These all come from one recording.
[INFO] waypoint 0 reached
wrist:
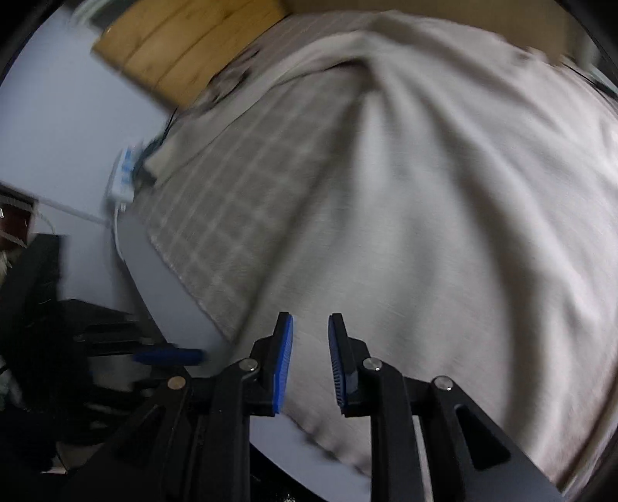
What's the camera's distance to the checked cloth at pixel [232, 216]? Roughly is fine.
0.19m

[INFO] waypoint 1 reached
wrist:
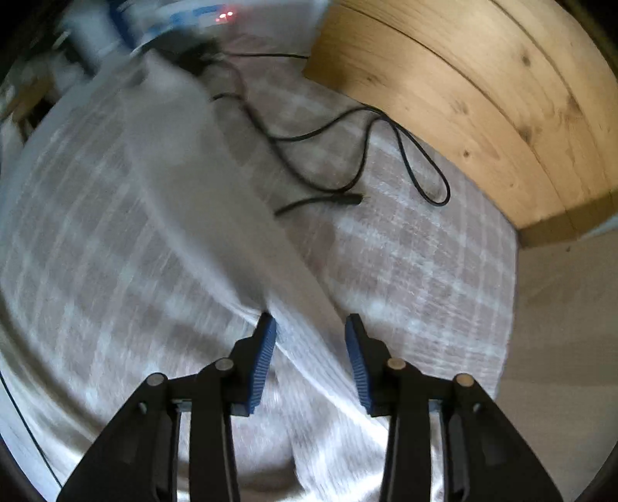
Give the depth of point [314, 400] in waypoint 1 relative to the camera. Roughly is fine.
0.14m

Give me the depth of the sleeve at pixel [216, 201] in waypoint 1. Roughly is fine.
0.14m

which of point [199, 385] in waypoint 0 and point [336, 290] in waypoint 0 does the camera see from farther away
point [336, 290] in waypoint 0

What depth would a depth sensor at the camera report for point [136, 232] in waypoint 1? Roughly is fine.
0.13m

